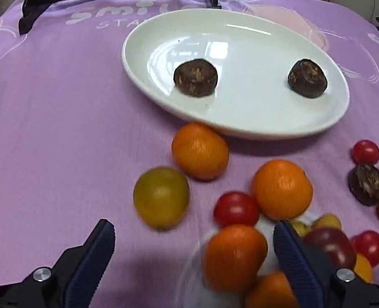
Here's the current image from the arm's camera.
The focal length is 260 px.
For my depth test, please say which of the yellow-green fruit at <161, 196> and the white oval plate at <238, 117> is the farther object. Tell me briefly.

The white oval plate is further.

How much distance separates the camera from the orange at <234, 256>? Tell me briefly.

Estimated at 12.7 cm.

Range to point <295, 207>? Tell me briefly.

15.6 cm.

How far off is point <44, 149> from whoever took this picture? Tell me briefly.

Roughly 20.0 cm.

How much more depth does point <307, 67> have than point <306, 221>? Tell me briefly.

Depth difference is 7.7 cm.

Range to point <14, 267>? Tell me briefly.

I'd estimate 13.8 cm.

